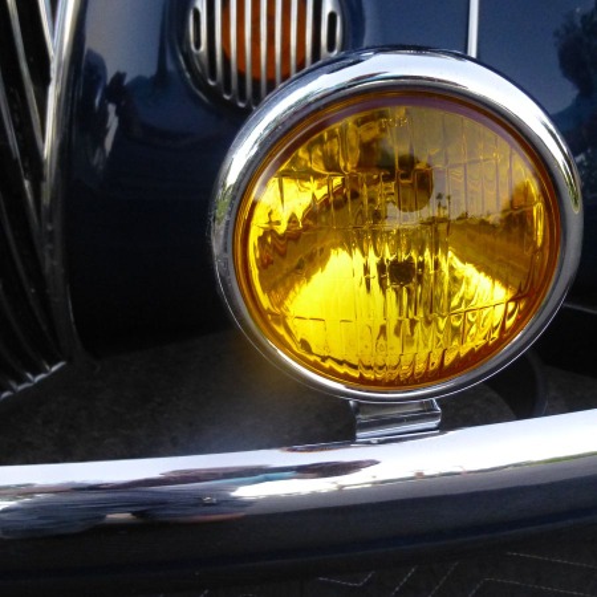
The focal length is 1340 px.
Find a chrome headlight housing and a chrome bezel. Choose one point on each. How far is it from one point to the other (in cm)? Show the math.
Chrome headlight housing: pixel (396, 226), depth ≈ 61.6 cm
Chrome bezel: pixel (397, 78), depth ≈ 59.3 cm
Difference across the image ≈ 6.4 cm
Depth difference = 61.6 − 59.3 = 2.3 cm
Distance = √(difference across the image² + depth difference²) = √(6.4² + 2.3²) = 6.8 cm
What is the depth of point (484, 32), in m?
0.777
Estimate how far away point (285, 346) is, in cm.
64.4
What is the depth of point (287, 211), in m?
0.618
